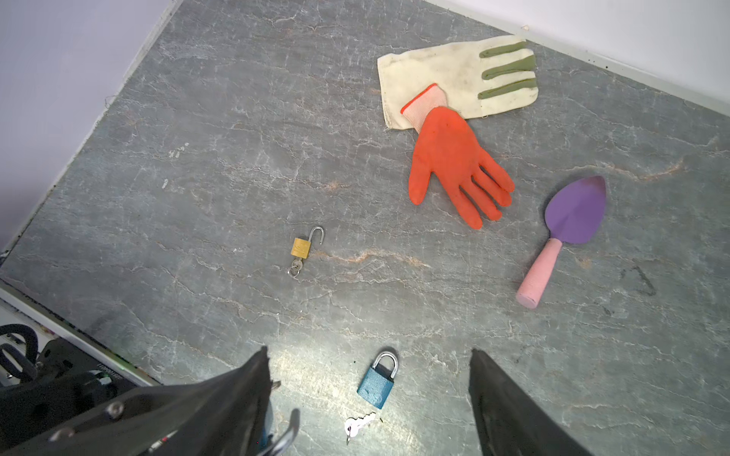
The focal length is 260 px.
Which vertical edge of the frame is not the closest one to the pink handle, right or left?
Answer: left
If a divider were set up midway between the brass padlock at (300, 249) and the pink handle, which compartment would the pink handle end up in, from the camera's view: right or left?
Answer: right
